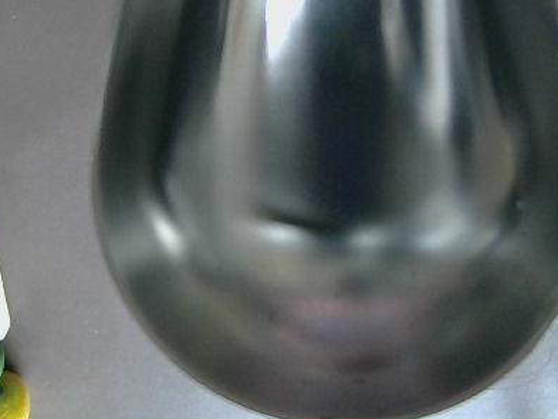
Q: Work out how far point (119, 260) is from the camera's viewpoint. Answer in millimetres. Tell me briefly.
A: 133 mm, roughly.
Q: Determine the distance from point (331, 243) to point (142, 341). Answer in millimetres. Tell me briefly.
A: It comes to 390 mm.
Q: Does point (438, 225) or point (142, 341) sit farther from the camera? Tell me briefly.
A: Probably point (142, 341).
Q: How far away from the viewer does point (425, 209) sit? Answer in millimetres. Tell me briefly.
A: 132 mm or so.
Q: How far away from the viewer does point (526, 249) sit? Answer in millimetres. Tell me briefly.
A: Roughly 135 mm from the viewpoint.
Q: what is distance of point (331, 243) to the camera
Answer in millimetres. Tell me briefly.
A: 131 mm, roughly.
